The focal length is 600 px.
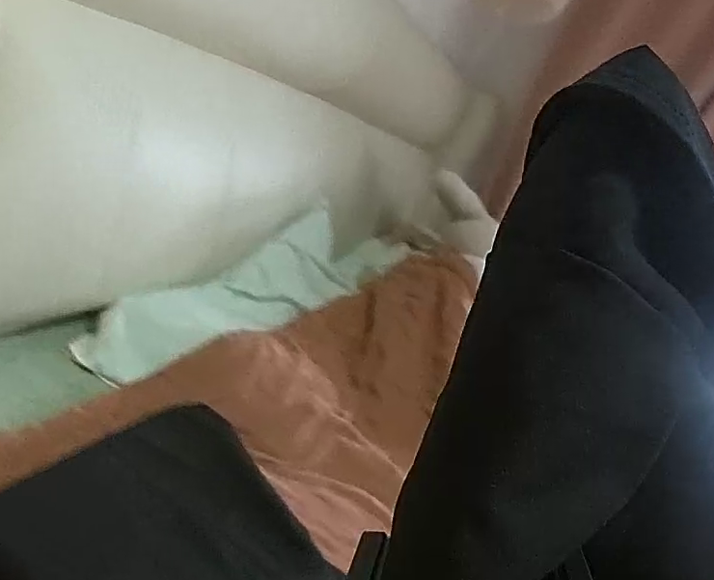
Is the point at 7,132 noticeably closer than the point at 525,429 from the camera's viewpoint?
No

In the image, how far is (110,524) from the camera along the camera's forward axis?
0.389m

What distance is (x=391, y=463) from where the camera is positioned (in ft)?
2.670

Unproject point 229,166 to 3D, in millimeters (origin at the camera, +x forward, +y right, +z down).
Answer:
(848, -189, -183)

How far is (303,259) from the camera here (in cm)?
105.9

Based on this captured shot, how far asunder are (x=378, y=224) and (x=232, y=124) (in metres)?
0.731

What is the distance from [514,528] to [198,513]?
1.392 ft

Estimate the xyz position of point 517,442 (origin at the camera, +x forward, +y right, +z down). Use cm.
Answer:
(8.7, 2.5, 2.3)

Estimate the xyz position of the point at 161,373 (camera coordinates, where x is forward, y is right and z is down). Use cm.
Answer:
(71.7, -24.8, 9.7)

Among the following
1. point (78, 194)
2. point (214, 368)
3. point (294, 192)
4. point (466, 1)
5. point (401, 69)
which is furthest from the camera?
point (466, 1)

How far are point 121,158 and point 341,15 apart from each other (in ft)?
1.585

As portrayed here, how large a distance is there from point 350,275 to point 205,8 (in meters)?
0.681

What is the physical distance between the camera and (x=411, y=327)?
1061 millimetres

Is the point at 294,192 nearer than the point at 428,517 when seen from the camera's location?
No

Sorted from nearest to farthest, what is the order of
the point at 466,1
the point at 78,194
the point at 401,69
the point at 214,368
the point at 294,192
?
the point at 78,194 < the point at 214,368 < the point at 294,192 < the point at 401,69 < the point at 466,1

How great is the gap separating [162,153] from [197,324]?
24.3cm

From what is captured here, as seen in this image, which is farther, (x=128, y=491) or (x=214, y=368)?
(x=214, y=368)

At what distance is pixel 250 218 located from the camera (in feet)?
3.123

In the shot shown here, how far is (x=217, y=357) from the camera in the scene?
2.460ft

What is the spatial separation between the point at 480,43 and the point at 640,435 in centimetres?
192.9

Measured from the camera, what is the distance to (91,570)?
341mm

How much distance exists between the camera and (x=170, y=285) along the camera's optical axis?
846 millimetres

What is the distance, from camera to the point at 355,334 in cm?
106.7
